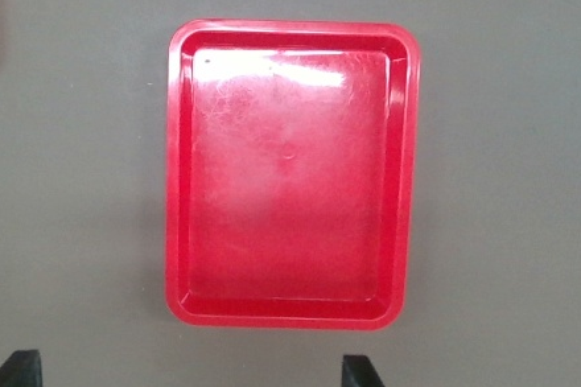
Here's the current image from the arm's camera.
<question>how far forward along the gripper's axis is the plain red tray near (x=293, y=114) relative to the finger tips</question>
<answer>About 42 centimetres.</answer>
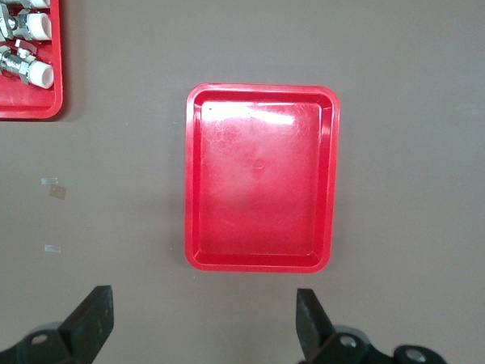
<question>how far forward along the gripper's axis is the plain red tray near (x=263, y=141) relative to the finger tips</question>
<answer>About 42 centimetres.</answer>
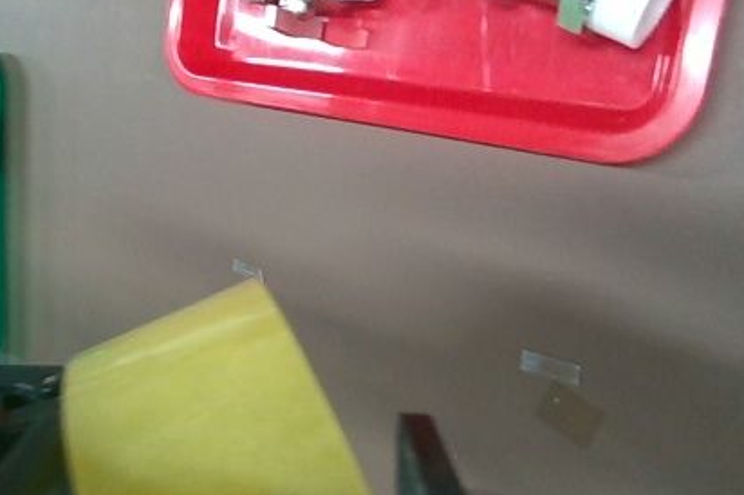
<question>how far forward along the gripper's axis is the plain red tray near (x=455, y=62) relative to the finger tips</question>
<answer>About 23 centimetres.</answer>
